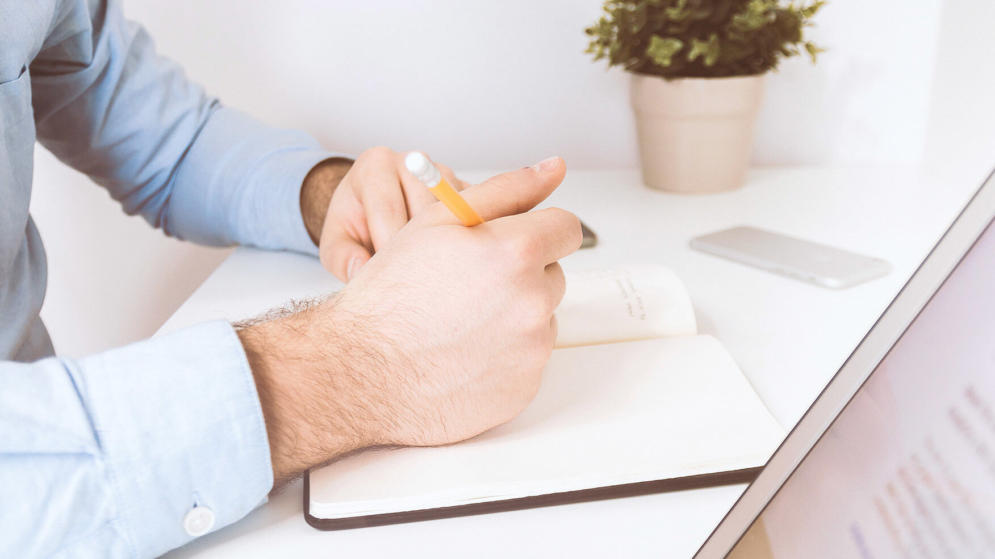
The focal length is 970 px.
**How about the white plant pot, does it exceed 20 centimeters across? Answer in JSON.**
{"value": false}

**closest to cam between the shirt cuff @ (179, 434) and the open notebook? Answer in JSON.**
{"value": "shirt cuff"}

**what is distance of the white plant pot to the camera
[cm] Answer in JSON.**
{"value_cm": 80}

